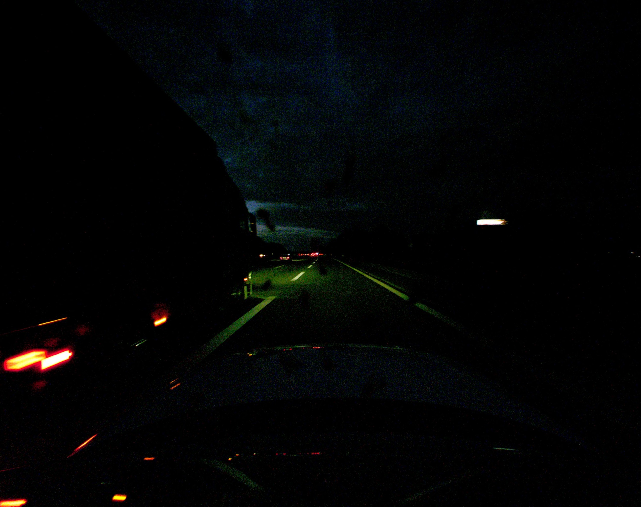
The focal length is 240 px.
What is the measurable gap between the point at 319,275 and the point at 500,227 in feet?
92.9

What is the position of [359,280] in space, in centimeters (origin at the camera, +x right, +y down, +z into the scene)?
(196, 157, 1360)

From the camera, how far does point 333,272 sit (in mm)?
19290

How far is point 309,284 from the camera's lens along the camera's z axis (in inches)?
474

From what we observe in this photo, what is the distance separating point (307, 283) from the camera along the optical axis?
12.5 metres

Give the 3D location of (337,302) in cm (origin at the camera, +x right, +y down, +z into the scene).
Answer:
(40, 154, 746)

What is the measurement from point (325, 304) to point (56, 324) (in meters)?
5.55

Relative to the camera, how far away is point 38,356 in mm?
2055

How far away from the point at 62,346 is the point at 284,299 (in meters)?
5.92

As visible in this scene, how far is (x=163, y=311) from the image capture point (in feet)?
12.6

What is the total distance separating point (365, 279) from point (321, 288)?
4.35 m

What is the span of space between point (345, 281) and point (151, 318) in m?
10.4

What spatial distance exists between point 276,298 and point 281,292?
1.21 metres

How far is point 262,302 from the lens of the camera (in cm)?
759

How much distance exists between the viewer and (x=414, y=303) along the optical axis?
7.08 meters

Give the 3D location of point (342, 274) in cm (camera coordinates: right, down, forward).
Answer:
(126, 160, 1747)

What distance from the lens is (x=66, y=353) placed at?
7.77 ft

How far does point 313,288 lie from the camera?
10.7m
